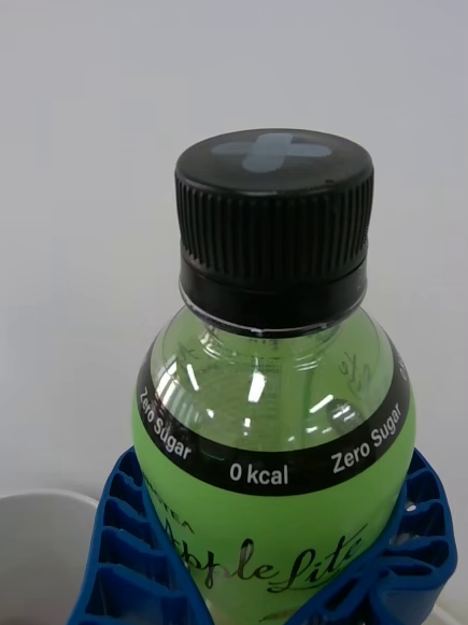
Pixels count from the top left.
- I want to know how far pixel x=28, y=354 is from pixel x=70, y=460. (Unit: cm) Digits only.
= 10.2
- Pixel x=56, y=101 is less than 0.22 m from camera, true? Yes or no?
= No.
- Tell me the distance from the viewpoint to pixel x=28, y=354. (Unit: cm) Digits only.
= 35.5
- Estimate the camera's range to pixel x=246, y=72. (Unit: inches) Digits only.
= 10.1
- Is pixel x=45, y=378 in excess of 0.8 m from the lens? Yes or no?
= No.
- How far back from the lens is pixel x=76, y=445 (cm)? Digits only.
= 36.6
